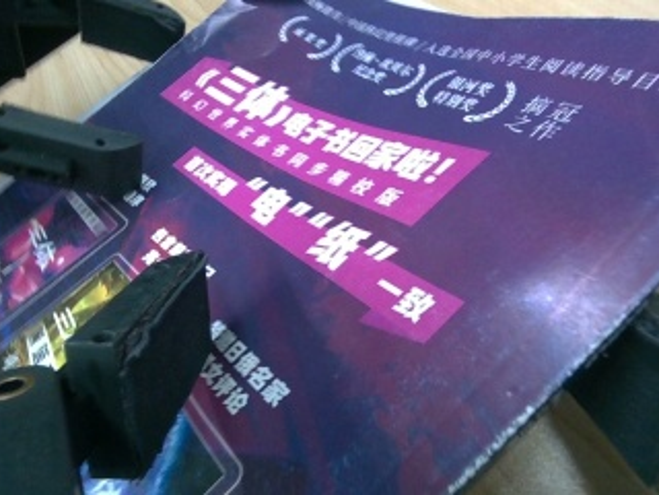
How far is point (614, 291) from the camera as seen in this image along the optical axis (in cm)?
6.7

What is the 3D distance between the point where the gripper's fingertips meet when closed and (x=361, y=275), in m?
0.02

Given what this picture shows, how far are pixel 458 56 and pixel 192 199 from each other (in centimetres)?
8.5

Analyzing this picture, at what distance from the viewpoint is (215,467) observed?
9.0 cm

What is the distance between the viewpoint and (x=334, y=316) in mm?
96

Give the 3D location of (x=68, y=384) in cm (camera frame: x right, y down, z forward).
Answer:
(-3.7, 1.9, 6.3)

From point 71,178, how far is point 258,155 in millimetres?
58

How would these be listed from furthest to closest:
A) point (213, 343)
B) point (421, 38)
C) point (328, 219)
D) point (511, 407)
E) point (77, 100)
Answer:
point (77, 100) → point (421, 38) → point (328, 219) → point (213, 343) → point (511, 407)

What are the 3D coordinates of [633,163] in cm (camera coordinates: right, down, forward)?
(6.3, -1.7, 9.1)

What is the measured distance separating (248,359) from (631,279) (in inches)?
2.60

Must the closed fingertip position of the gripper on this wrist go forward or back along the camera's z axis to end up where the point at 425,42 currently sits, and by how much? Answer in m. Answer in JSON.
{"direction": "forward", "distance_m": 0.026}

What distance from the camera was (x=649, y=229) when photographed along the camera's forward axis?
0.08 meters

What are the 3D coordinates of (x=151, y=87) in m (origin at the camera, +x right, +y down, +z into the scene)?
(-0.070, -0.063, 0.177)

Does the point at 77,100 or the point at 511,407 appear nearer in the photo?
the point at 511,407

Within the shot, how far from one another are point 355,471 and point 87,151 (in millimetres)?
117

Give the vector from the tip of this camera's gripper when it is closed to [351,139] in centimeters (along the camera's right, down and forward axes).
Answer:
(-0.5, -3.7, 1.2)

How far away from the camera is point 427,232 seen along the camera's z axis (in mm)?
91

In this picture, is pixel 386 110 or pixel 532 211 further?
pixel 386 110

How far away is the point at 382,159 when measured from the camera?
10.1cm

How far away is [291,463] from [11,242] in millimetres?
131

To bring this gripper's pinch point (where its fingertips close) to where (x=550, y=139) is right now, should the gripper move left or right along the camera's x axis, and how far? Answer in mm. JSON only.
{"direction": "right", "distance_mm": 35}

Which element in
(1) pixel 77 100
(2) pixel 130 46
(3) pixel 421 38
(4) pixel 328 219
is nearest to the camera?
(4) pixel 328 219

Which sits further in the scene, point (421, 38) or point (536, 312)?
point (421, 38)

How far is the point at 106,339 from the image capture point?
0.06m

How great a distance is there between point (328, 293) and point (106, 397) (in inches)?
2.01

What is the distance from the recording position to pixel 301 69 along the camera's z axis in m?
0.15

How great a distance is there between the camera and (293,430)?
0.291 feet
